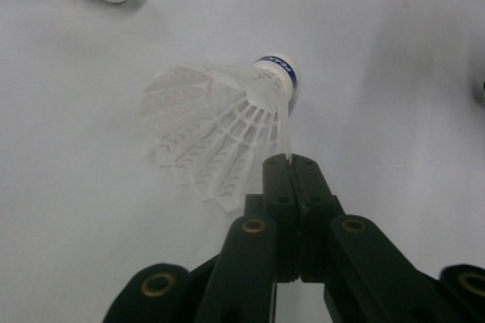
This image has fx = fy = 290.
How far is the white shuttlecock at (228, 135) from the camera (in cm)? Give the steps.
True size ≈ 6.0 cm
Opposite edges: (156, 144), (287, 128)
Size in the image = √((287 - 156)² + (144 - 128)²) = 132 px
Distance = focal length · true size / size in the image = 290 · 6.0 / 132 = 13.2 cm
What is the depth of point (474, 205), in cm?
17.1
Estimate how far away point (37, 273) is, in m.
0.102
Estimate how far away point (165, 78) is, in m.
0.144
